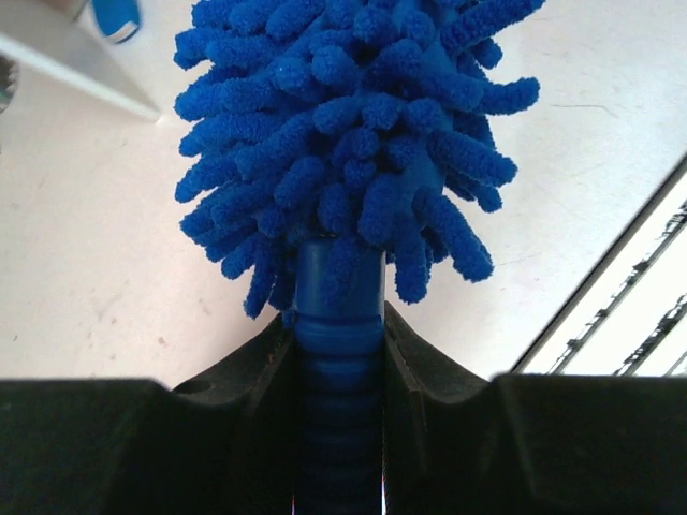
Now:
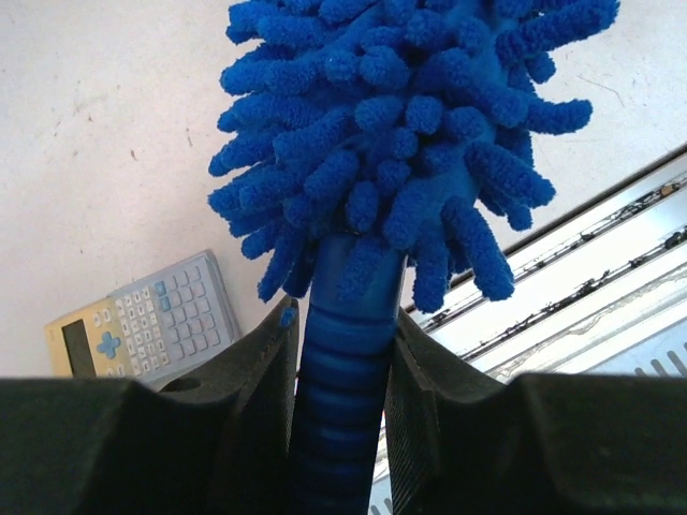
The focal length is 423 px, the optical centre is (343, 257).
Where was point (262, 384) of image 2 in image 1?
on the gripper
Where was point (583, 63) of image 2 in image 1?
[553, 93]
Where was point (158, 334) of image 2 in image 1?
out of view
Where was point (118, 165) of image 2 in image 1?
[153, 356]
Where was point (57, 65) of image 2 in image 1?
[69, 282]
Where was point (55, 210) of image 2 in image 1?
hidden
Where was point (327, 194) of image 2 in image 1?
moved
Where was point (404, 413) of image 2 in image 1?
on the gripper
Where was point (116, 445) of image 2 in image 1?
on the gripper
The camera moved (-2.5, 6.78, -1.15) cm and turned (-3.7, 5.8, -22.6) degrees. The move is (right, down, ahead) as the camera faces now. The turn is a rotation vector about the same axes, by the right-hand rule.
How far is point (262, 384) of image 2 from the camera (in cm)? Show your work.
Same point in image 1: it moves with the camera, so can't triangulate
Estimated depth ≈ 7.8 cm
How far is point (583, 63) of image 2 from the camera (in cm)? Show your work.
Same point in image 1: (553, 93)
Lens distortion: small
Corrected for the turn = (553, 93) rotated by (3.7, -5.8, 22.6) degrees = (556, 154)
Parallax in y = 154 - 63 = 91 px
Pixels from centre = 154 - 257 = -103 px
Depth = (focal length · move down - pixels from centre · move ahead) / parallax = (423 · 6.78 - (-103) · (-1.15)) / 91 = (2867.94 - 118.45) / 91 = 2749.49 / 91 = 30.2 cm
